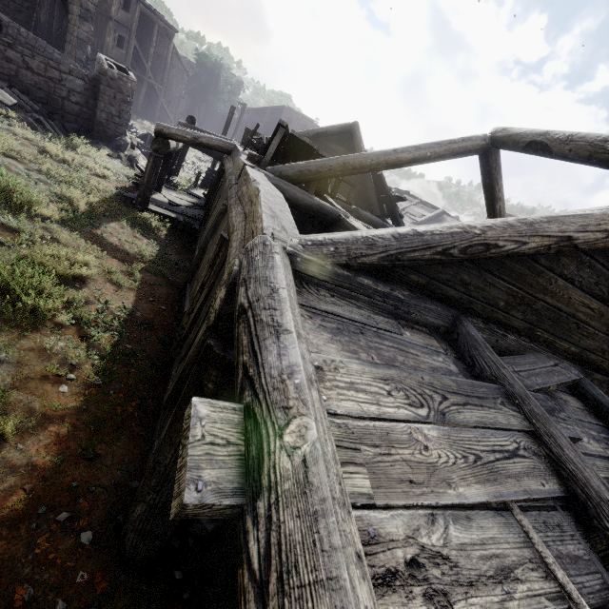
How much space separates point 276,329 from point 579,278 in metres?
3.65

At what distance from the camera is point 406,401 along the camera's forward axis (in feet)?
6.30

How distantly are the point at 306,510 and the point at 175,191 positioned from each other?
1505 cm

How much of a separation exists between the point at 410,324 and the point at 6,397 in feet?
15.5

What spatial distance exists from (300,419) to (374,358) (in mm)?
1059

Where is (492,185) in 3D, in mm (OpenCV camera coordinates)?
(4682, -2975, 7586)

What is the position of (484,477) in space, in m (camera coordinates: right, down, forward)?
(1.02, 0.98, 1.72)

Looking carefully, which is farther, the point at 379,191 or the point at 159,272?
the point at 379,191

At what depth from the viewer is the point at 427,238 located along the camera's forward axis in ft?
8.68

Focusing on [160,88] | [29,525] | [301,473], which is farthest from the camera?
[160,88]

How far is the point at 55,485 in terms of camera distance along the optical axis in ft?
10.8

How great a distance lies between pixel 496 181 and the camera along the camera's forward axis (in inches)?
295

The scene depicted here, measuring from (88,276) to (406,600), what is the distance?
6628 millimetres

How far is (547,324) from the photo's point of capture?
3738mm

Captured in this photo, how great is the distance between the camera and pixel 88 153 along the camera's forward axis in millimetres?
11898

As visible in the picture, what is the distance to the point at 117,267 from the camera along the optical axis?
22.4 ft

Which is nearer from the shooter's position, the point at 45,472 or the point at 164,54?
the point at 45,472

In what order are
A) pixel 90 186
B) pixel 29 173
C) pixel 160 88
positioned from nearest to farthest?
pixel 29 173 < pixel 90 186 < pixel 160 88

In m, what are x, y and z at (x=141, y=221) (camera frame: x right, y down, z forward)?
(-5.13, -2.62, 9.58)

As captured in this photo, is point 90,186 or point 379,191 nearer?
point 90,186

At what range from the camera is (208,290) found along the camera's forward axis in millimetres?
4270

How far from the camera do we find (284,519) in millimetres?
979

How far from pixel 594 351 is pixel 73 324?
25.6 ft
